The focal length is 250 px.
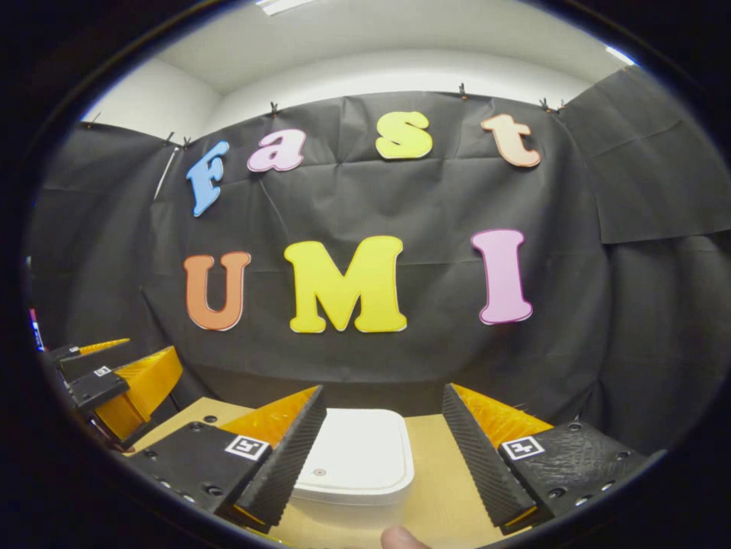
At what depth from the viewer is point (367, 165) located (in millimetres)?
719

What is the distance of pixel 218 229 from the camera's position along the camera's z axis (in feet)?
2.452

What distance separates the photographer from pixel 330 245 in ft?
2.310

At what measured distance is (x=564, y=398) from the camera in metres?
0.529

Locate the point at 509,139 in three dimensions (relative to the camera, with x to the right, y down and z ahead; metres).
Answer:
(0.485, -0.547, 0.609)

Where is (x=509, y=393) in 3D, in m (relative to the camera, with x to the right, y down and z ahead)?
(0.467, 0.445, 0.610)

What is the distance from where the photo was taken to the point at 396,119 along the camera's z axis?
711mm

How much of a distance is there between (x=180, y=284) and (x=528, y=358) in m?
1.272

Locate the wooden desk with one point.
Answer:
(442, 488)

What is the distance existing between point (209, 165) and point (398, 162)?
0.819 meters

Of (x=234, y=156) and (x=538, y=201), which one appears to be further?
(x=234, y=156)

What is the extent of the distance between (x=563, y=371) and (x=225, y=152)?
1619 mm

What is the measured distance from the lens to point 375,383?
64.1 centimetres

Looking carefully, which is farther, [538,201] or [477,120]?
[477,120]

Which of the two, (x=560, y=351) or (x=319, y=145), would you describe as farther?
(x=319, y=145)

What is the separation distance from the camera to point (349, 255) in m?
0.694

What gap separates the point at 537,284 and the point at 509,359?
0.913 feet

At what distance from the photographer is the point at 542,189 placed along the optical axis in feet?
1.890
